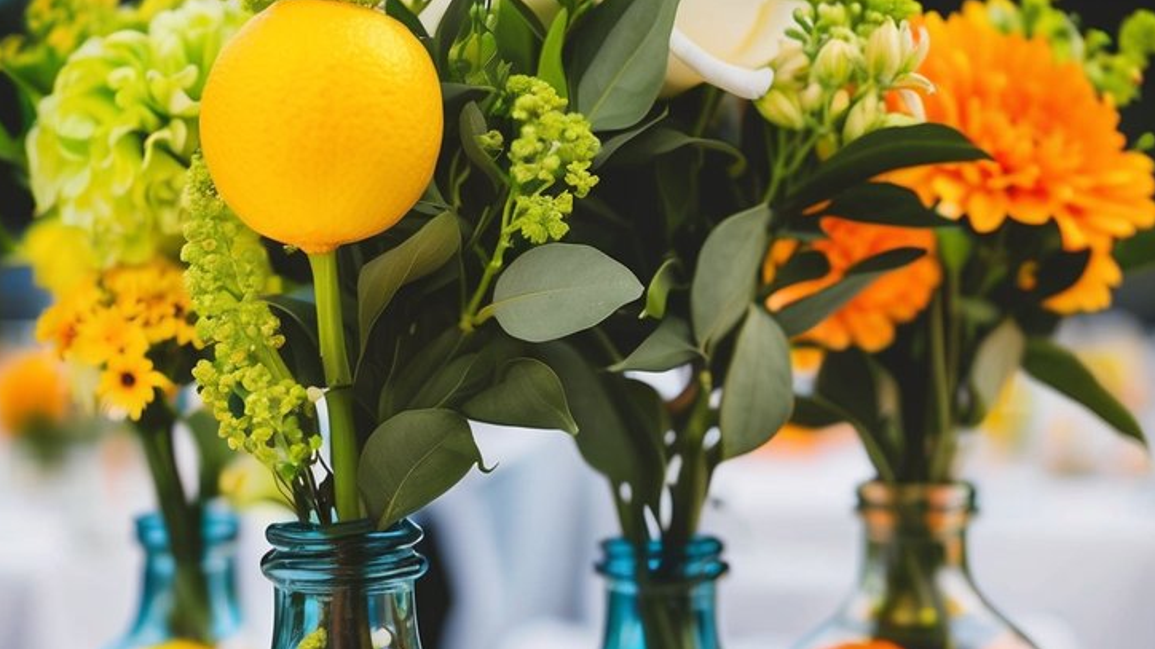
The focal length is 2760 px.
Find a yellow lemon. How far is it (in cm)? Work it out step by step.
Pixel: (321, 123)
Opposite edges: (295, 244), (345, 5)
Size in pixels = √((345 − 295)² + (244 − 5)²) = 244 px
Physical size ≈ 6.6 cm
Distance = focal length × physical size / size in pixels = 2760 × 6.6 / 244 = 74.7 cm
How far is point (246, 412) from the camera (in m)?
0.765
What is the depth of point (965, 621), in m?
0.977
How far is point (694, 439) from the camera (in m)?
0.881
